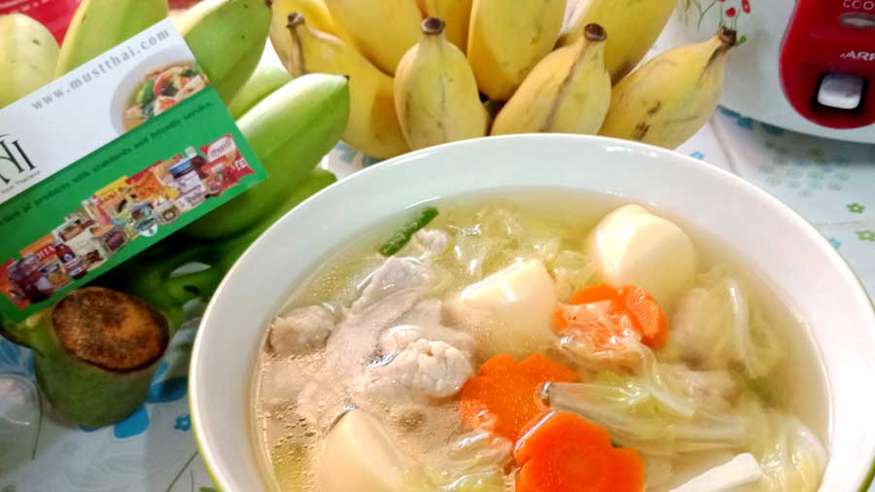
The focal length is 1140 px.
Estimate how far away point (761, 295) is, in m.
0.382
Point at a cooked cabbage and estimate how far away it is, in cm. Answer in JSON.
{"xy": [652, 414], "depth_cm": 34.9}
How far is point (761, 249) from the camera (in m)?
0.379
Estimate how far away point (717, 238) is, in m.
0.393
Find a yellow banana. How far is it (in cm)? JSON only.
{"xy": [363, 88], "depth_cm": 45.0}
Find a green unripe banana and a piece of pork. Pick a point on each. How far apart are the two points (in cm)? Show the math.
Green unripe banana: at (283, 148), depth ≈ 41.0 cm
Piece of pork: at (418, 372), depth ≈ 35.7 cm
Difference in the image plane ≈ 9.0 cm
Depth difference = 41.0 − 35.7 = 5.3 cm
Distance = √(difference in the image plane² + depth difference²) = √(9.0² + 5.3²) = 10.4 cm
